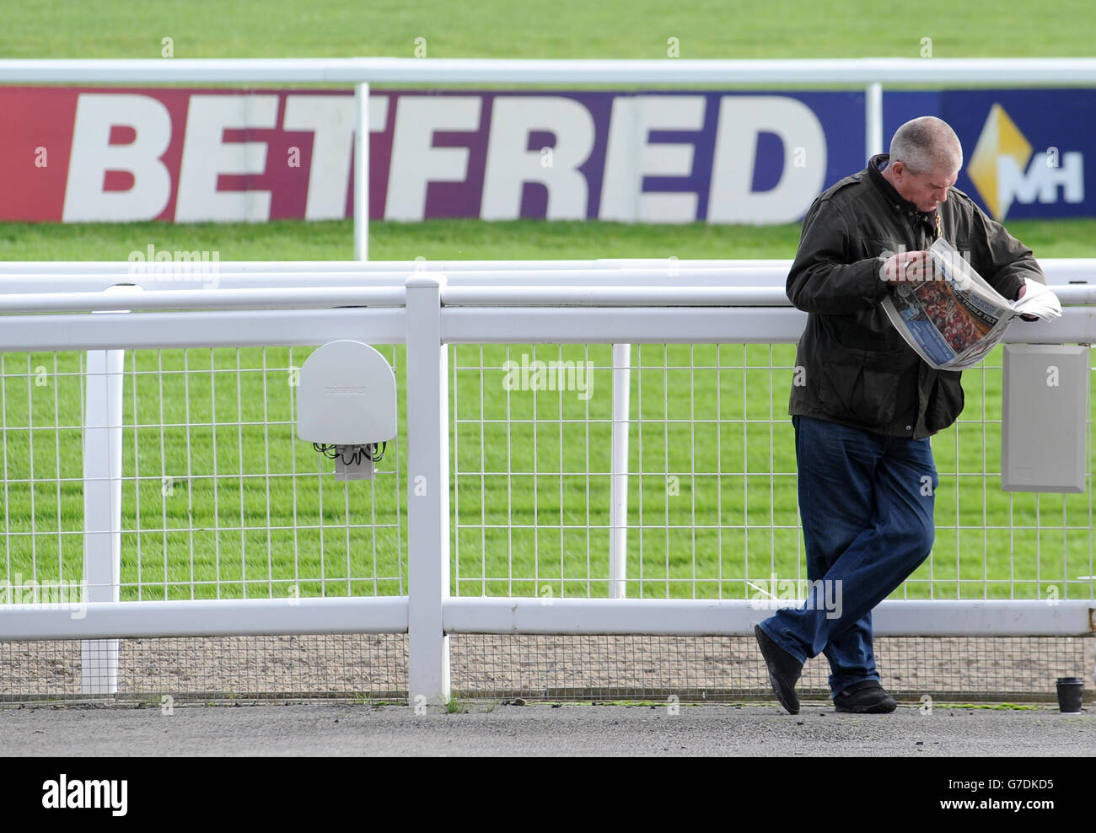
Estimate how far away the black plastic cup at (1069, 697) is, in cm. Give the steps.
Edges: (1069, 676), (1069, 713)
Physical span ~ 11.2 cm
Span in pixels = 713 - 676 = 37 px
Focal length ~ 1410 px
Distance from the camera = focal length * physical span / span in pixels = 1410 * 11.2 / 37 = 426.8 cm
